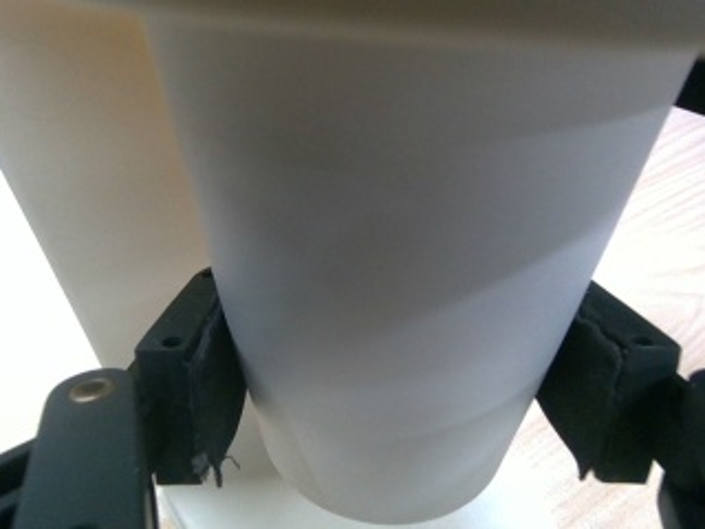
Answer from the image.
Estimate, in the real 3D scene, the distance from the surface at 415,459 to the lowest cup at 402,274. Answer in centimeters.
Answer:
3.9cm
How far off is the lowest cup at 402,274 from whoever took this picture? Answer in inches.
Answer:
2.1in
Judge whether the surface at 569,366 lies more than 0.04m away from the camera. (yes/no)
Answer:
Yes
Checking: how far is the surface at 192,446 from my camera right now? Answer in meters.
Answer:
0.071m
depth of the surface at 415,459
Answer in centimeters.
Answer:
7.8cm
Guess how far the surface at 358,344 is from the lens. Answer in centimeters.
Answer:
6.2cm
